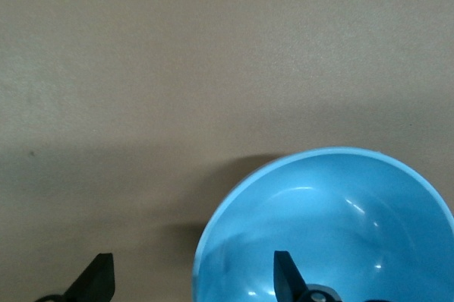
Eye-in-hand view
How much up-down offset separates the blue bowl located at (364, 225) from the TCP's approach line in the tool frame, in metres?
Answer:
Up by 0.013 metres
Does the TCP fall short of the blue bowl located at (364, 225) after 0.05 metres along its heading? (yes/no)
Answer:
No
In the left-right direction, how far is the blue bowl located at (364, 225) from the fingers, in metres?
Answer:
Right by 0.104 metres
